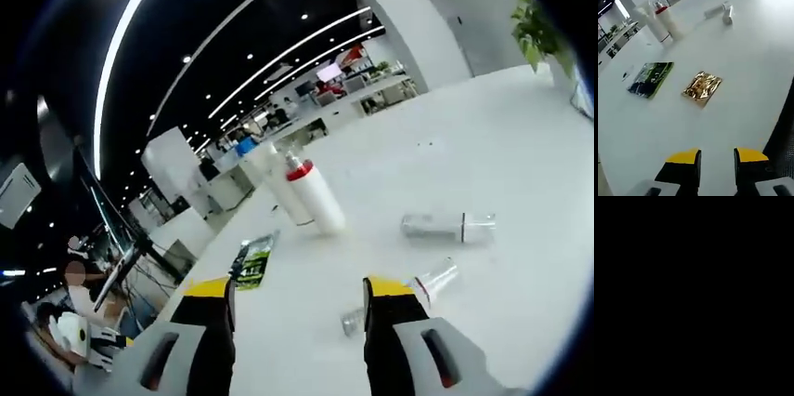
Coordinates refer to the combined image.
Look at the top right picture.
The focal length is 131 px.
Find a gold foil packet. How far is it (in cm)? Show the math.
Location: (702, 87)
Edge pixels: (693, 98), (712, 75)
Span in the image = √((712 - 693)² + (98 - 75)²) = 30 px
Real span ≈ 5.7 cm
Depth = focal length × real span / span in the image = 131 × 5.7 / 30 = 24.9 cm
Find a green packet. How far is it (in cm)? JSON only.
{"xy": [651, 78], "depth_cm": 32.6}
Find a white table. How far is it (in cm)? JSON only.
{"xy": [758, 69], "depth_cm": 22.3}
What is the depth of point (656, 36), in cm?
37.7
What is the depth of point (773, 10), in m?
0.345
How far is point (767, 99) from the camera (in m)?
0.185
